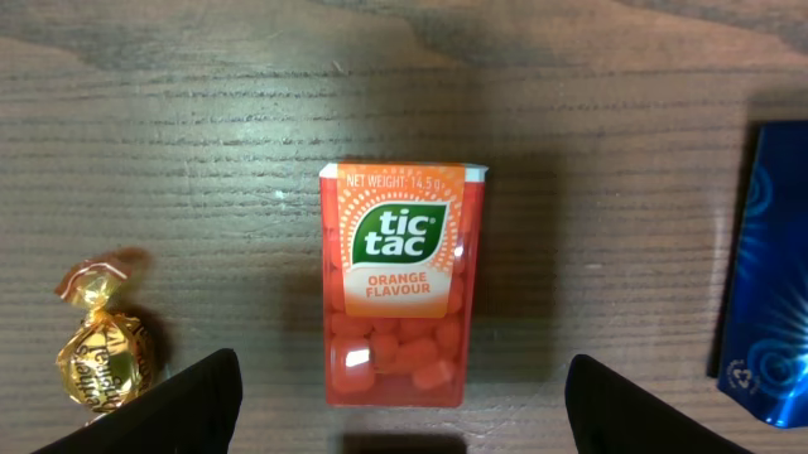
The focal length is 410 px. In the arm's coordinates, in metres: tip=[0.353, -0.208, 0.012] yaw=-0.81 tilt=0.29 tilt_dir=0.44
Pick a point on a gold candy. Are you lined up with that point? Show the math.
Gold candy: pixel (109, 347)
Spot straight below the gripper: (395, 366)
Error right in the image ≈ -0.072 m
Error up in the image ≈ 0.002 m
Image right, in the arm's axes = (cos(yaw), sin(yaw)) = (cos(-0.81), sin(-0.81)) = (0.689, -0.724)
Image up, in the arm's axes = (-sin(yaw), cos(yaw)) = (0.724, 0.689)
Move = error right × image right + error up × image up = -0.072 × (0.689, -0.724) + 0.002 × (0.724, 0.689) = (-0.048, 0.054) m
Target = tip + move = (0.353, -0.208) + (-0.048, 0.054) = (0.305, -0.154) m
Length of the move = √((-0.048)² + 0.054²) = 0.072 m
Lined up (within 0.02 m)? 0.072 ≥ 0.02, so no
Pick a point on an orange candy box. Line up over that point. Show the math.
Orange candy box: pixel (403, 303)
Spot straight below the gripper: (395, 366)
Error right in the image ≈ 0.001 m
Error up in the image ≈ 0.017 m
Image right, in the arm's axes = (cos(yaw), sin(yaw)) = (cos(-0.81), sin(-0.81)) = (0.689, -0.724)
Image up, in the arm's axes = (-sin(yaw), cos(yaw)) = (0.724, 0.689)
Move = error right × image right + error up × image up = 0.001 × (0.689, -0.724) + 0.017 × (0.724, 0.689) = (0.013, 0.011) m
Target = tip + move = (0.353, -0.208) + (0.013, 0.011) = (0.366, -0.197) m
Length of the move = √(0.013² + 0.011²) = 0.017 m
Lined up already (within 0.02 m)? 0.017 < 0.02, so yes
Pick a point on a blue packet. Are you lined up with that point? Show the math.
Blue packet: pixel (770, 278)
Spot straight below the gripper: (395, 366)
Error right in the image ≈ 0.099 m
Error up in the image ≈ 0.023 m
Image right, in the arm's axes = (cos(yaw), sin(yaw)) = (cos(-0.81), sin(-0.81)) = (0.689, -0.724)
Image up, in the arm's axes = (-sin(yaw), cos(yaw)) = (0.724, 0.689)
Move = error right × image right + error up × image up = 0.099 × (0.689, -0.724) + 0.023 × (0.724, 0.689) = (0.085, -0.056) m
Target = tip + move = (0.353, -0.208) + (0.085, -0.056) = (0.438, -0.264) m
Length of the move = √(0.085² + (-0.056)²) = 0.102 m
Lined up (within 0.02 m)? 0.102 ≥ 0.02, so no
